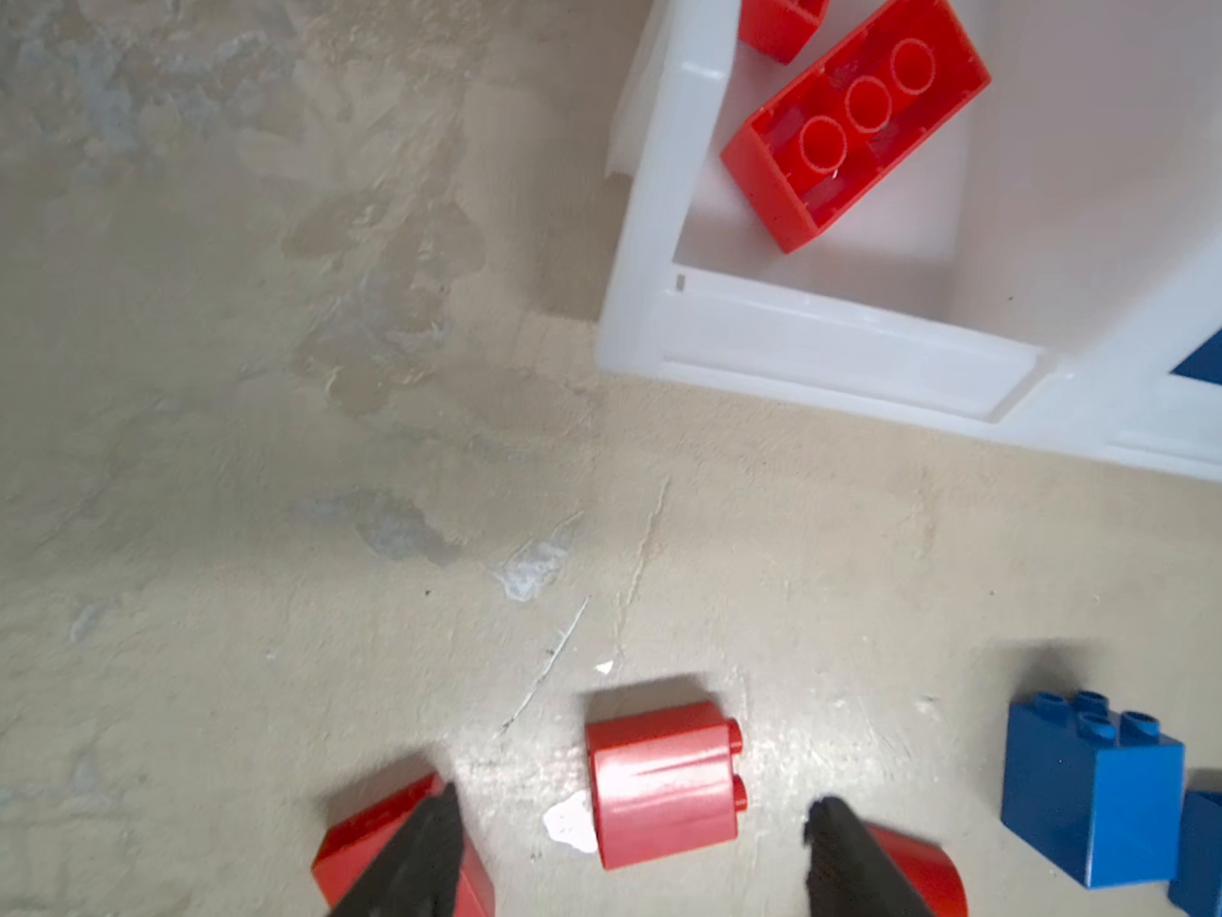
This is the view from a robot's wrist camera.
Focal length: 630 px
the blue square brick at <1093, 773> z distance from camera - 7 in.
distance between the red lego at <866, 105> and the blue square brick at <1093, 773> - 7 in.
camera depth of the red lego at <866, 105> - 6 in.
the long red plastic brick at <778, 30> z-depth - 6 in.
